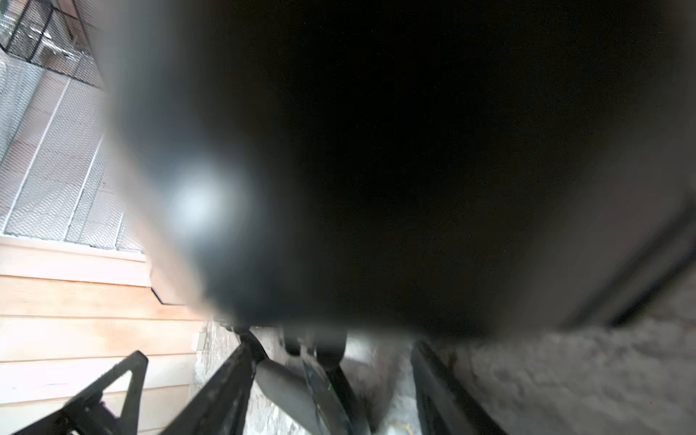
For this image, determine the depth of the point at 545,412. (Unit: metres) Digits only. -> 0.067
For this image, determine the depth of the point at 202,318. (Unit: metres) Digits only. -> 0.593
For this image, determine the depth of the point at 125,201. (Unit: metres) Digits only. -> 0.493
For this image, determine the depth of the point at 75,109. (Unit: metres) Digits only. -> 0.474
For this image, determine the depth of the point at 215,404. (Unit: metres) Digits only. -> 0.065
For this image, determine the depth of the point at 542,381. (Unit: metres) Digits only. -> 0.069
